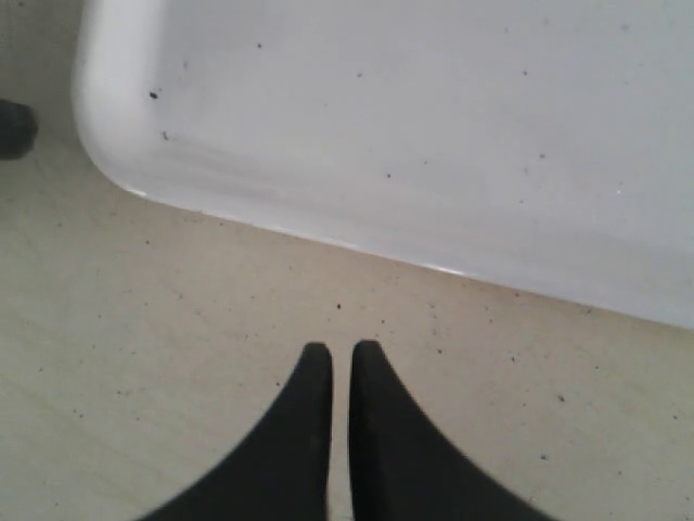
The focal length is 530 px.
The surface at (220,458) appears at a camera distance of 6 inches.
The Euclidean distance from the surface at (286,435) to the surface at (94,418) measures 5 inches.
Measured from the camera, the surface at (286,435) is 3 inches away.
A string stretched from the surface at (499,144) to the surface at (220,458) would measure 5 inches.
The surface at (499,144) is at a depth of 6 inches.
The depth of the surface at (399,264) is 6 inches.
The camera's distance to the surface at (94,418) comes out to 7 inches.
